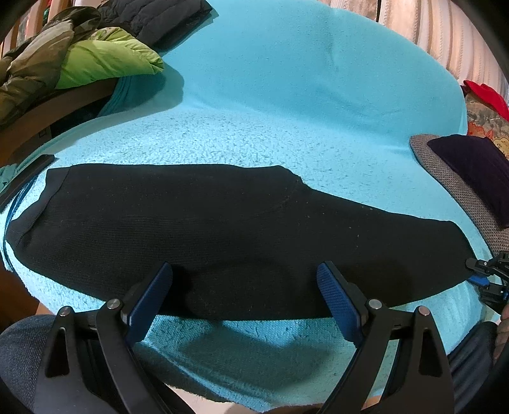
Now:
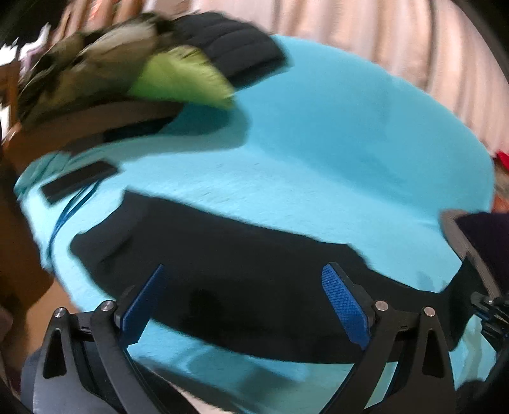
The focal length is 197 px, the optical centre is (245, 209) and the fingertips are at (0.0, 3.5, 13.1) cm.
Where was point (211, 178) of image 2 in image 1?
[137, 138]
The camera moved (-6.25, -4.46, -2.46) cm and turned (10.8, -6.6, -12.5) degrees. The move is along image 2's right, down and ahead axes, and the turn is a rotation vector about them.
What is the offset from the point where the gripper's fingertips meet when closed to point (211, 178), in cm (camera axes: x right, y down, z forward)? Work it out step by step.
Same point in image 1: (137, 138)
Lens distortion: too large to triangulate
Depth ≈ 35.9 cm
Right of the camera ≈ -6.4 cm
Down from the camera ≈ -5.7 cm
Offset = (right, down, depth) - fingertips = (-6.4, -5.7, 35.9) - (0.0, 3.5, 13.1) = (-6.4, -9.2, 22.8) cm
Would the fingertips close on that exact spot? no
